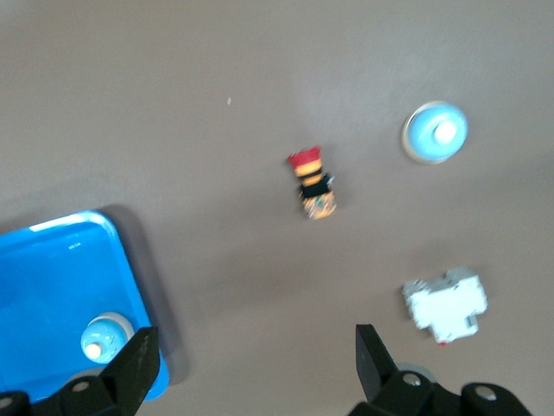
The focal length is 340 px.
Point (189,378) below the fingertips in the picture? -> yes
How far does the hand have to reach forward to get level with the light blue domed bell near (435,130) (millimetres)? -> 191 millimetres
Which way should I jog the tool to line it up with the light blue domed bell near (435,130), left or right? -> right
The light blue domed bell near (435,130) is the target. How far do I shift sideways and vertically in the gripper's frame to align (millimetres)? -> 173 millimetres right / 119 millimetres up
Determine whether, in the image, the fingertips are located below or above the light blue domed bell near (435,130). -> below
